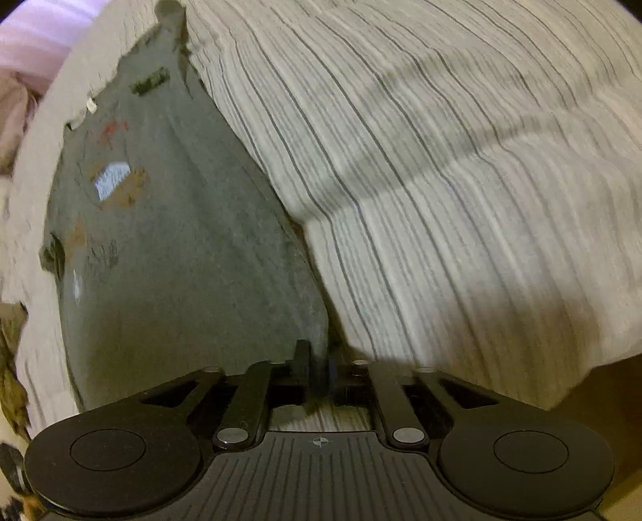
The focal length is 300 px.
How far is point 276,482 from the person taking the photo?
0.144 ft

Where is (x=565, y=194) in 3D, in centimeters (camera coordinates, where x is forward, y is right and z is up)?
(11.0, 12.0, 4.0)

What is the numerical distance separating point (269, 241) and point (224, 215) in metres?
0.036

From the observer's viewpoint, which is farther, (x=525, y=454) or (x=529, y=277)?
(x=529, y=277)

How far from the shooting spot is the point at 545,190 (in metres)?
0.114

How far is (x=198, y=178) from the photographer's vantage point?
6.90 inches

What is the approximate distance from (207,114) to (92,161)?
0.159 m

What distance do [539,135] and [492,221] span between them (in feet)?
0.197

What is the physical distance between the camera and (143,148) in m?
0.203

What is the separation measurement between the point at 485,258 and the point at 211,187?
0.522 feet

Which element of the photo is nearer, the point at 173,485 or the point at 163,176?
the point at 173,485

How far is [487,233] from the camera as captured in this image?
0.127m

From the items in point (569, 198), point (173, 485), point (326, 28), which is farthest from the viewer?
point (326, 28)

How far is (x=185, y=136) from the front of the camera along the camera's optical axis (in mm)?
188

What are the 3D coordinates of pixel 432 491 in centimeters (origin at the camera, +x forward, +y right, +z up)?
(4.1, 1.9, -3.9)

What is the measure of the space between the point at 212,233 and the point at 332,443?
140 millimetres

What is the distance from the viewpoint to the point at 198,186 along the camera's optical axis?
174 millimetres

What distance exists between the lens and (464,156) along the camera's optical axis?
0.433 ft

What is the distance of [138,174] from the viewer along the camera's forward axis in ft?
0.651

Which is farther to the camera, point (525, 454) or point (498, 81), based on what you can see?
point (498, 81)

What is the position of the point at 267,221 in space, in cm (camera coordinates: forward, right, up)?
(15.4, -3.1, 2.9)

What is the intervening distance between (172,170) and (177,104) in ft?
0.230

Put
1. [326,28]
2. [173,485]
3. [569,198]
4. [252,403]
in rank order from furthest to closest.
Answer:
[326,28] → [569,198] → [252,403] → [173,485]
